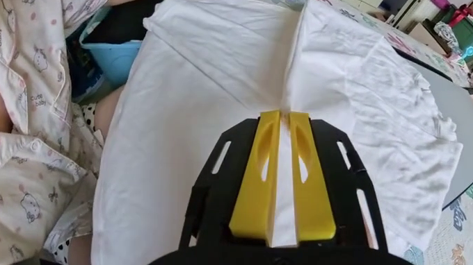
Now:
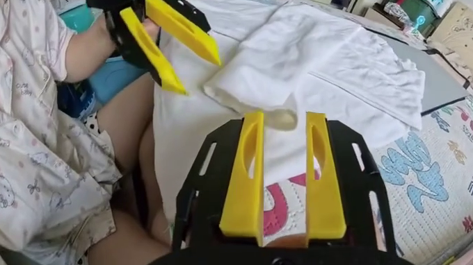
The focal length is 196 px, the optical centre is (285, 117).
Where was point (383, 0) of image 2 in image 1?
[435, 17]
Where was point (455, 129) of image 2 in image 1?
[470, 222]
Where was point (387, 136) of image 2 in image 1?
hidden
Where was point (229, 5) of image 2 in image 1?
[239, 16]
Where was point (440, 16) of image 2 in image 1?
out of view
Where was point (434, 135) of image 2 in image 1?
[442, 239]
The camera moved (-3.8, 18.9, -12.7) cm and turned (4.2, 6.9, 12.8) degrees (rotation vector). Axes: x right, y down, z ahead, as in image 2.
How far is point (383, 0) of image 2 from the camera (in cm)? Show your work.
Match in image 1: (435, 17)
Lens distortion: too large to triangulate
Depth ≈ 265.2 cm
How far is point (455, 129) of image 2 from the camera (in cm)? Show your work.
Match in image 1: (470, 222)
Lens distortion: too large to triangulate
Depth ≈ 58.9 cm
